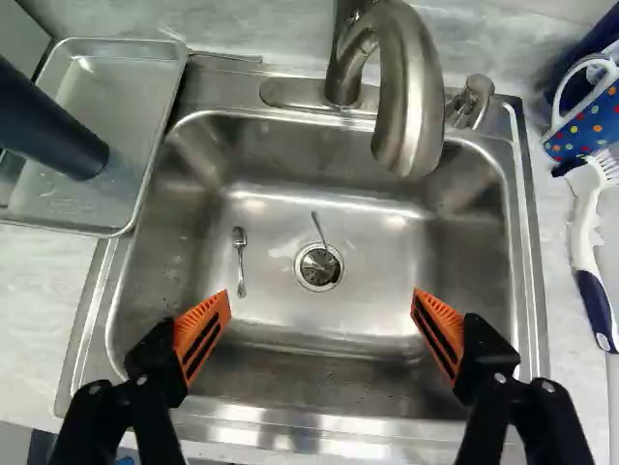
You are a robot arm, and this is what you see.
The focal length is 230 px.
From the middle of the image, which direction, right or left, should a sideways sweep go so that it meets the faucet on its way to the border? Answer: right
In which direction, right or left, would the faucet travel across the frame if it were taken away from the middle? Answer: right
